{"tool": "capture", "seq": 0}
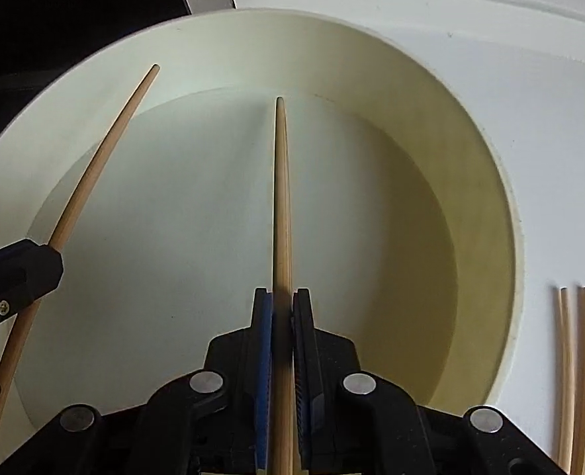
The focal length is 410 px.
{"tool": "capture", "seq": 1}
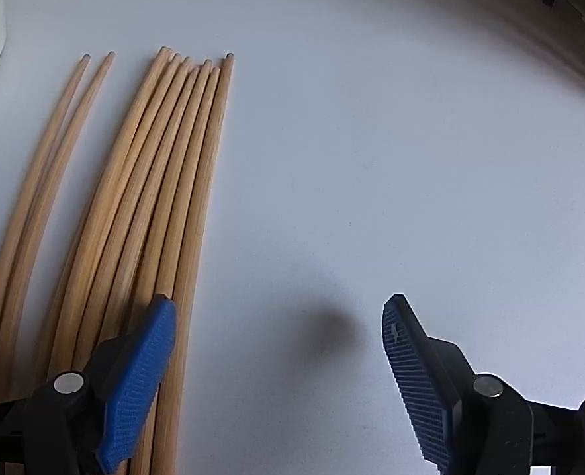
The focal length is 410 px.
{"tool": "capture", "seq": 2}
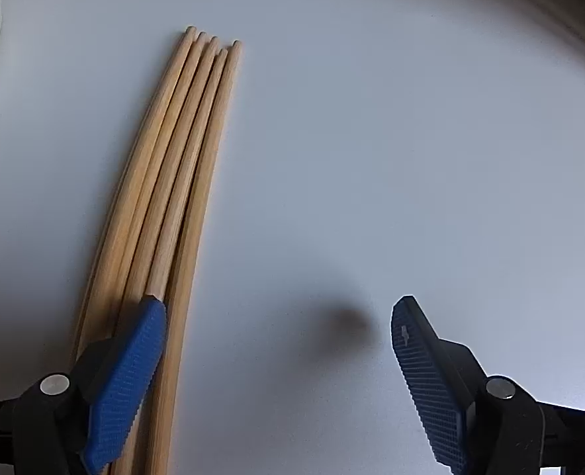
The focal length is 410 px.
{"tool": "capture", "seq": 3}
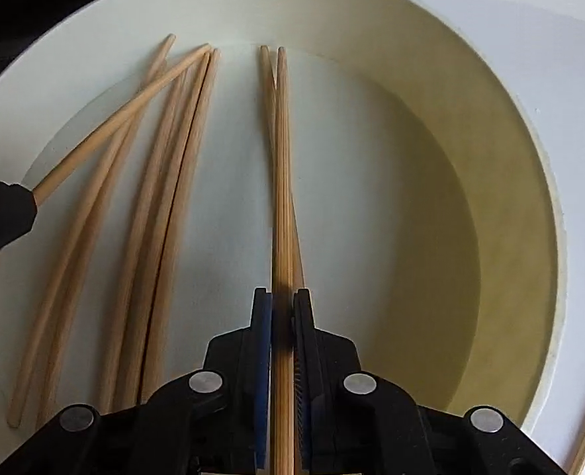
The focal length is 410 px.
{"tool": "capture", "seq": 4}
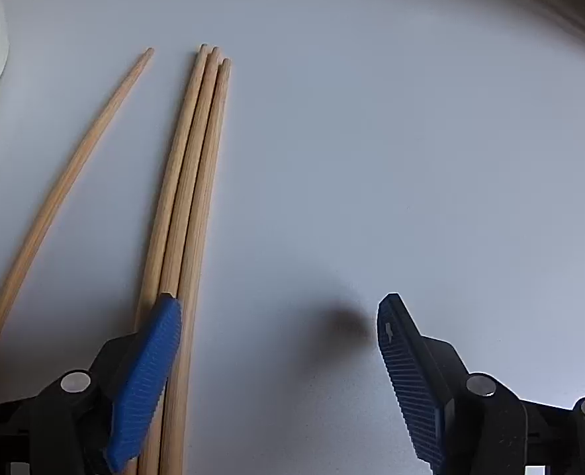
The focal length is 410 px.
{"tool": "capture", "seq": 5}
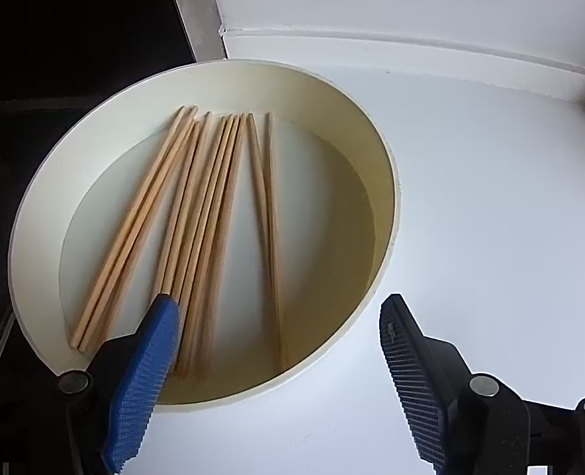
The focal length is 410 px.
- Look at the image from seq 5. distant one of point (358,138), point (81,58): Point (81,58).
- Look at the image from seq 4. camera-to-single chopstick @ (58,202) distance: 0.153 m.
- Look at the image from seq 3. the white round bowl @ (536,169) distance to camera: 0.112 m.
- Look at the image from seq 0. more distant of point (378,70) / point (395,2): Point (395,2).
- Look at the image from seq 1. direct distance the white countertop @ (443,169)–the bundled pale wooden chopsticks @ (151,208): 0.127 m.
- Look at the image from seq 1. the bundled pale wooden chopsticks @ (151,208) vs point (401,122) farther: Point (401,122).
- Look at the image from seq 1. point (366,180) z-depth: 0.168 m.
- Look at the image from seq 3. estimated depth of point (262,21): 0.197 m.
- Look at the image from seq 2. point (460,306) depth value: 0.134 m.
